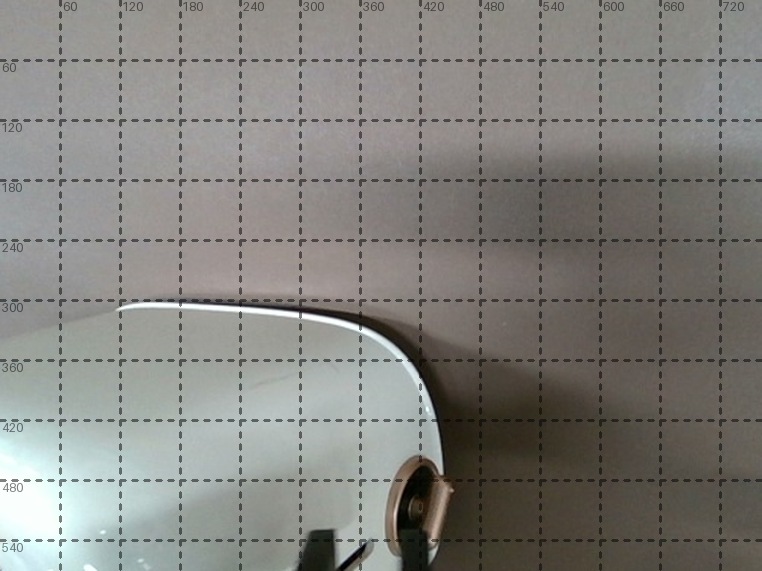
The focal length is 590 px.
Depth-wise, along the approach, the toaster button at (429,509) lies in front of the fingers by 73 mm.
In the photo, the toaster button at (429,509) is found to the right of the gripper.
